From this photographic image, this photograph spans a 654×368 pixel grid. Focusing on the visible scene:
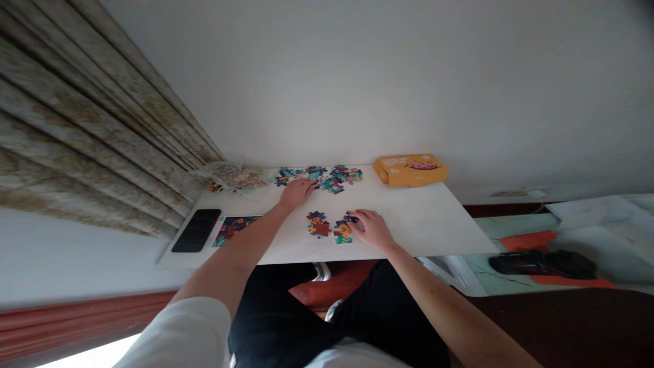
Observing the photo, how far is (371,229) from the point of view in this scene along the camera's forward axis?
1.365 feet

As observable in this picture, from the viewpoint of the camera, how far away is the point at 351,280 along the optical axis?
0.94 m

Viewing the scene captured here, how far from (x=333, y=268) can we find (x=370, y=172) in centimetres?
84.8

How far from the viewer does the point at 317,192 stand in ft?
1.89

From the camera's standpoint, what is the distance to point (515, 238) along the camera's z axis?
0.73 meters

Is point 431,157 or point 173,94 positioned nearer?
point 173,94

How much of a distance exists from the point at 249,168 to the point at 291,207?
1.061 feet

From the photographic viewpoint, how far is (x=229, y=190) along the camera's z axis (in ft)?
1.75

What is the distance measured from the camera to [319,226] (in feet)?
1.55

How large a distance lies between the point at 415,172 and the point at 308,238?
18.49 inches

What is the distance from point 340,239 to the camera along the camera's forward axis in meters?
0.45

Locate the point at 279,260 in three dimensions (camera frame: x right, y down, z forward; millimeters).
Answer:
(-119, 265, 417)

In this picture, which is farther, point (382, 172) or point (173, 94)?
point (382, 172)

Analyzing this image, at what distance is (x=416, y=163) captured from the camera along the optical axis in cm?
59.4

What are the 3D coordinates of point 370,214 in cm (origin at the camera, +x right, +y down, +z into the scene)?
(13.4, 11.3, 45.9)

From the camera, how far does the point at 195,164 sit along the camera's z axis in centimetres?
53.3

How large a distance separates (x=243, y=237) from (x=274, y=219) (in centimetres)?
11.0

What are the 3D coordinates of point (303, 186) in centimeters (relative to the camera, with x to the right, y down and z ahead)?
(-6.5, 0.9, 50.7)

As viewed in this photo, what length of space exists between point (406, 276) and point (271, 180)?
0.55 m

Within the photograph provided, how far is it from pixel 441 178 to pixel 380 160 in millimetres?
235
